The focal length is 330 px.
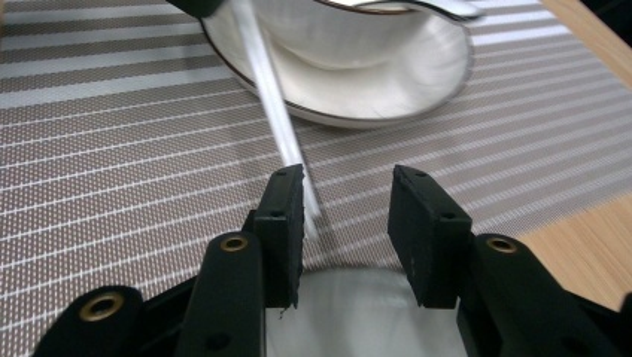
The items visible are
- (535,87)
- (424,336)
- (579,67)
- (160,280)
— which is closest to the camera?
(424,336)

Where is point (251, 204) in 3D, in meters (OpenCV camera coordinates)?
(-0.033, 0.014, 0.168)

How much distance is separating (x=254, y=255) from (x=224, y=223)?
0.331ft

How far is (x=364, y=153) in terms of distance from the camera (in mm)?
197

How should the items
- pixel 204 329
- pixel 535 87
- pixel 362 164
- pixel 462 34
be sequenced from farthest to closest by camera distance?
1. pixel 535 87
2. pixel 462 34
3. pixel 362 164
4. pixel 204 329

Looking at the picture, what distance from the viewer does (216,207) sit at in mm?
164

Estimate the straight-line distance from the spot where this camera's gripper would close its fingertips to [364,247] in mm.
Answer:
65

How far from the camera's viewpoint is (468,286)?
7.1cm

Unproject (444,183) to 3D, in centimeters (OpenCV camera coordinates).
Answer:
(7.8, 0.4, 19.6)

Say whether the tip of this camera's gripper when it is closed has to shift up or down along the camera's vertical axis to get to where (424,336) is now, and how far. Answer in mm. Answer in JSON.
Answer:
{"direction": "down", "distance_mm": 53}

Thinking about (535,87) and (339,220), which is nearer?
(339,220)

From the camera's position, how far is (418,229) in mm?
82

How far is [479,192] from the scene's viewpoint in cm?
19.7

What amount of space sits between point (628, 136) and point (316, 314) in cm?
28.9

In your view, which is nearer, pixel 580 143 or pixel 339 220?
pixel 339 220

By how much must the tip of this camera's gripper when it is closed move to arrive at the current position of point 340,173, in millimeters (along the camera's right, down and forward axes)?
(6, -9, 75)

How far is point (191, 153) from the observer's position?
17.7 centimetres

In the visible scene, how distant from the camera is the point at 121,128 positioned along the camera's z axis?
0.176 meters

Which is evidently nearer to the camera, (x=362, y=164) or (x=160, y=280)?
(x=160, y=280)

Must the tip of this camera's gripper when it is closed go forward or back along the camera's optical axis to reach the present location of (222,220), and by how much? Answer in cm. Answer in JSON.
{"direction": "forward", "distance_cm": 4.9}

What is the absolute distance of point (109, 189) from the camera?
6.27 inches

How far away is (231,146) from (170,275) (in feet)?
0.246

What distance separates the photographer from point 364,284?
0.125 meters

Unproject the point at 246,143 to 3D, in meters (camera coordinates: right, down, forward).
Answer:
(-0.039, -0.020, 0.186)

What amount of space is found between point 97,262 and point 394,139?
17.2cm

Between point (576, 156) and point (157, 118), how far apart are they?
0.916 ft

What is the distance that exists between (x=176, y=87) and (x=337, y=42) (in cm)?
10.3
